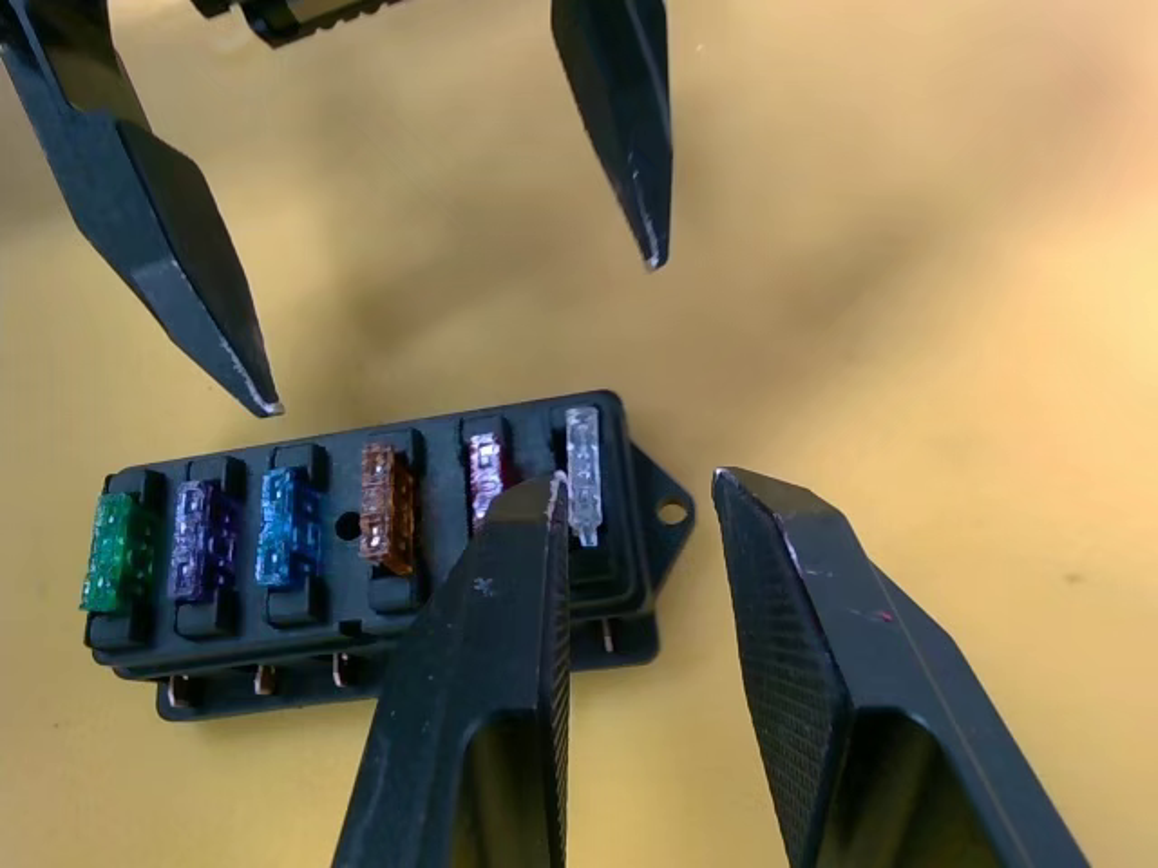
the red fuse at (388, 483) max extent (metres): 0.020
depth reading for the grey fuse at (585, 487) (metres): 0.112
line length the red fuse at (388, 483) to the grey fuse at (585, 487) (metres): 0.032
